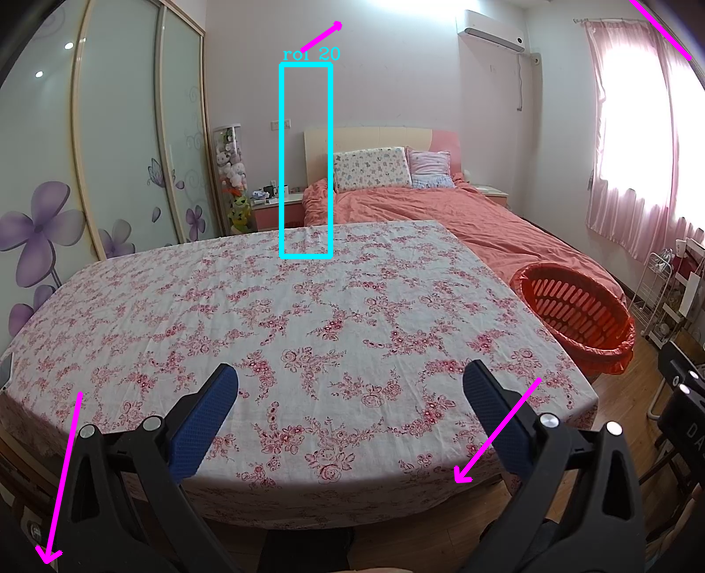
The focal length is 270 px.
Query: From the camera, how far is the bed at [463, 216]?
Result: 1587 mm
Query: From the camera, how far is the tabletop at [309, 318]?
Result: 357 mm
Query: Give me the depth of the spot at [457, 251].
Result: 521 mm
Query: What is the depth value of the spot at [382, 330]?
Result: 333 mm
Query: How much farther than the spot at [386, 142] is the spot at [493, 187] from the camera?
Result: 479 mm
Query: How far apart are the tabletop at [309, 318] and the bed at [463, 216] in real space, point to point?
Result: 1532 mm
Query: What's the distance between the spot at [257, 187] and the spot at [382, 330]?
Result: 2378 mm
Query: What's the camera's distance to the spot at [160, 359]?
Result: 283 mm
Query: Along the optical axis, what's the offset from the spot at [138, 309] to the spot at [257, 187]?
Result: 1919 mm
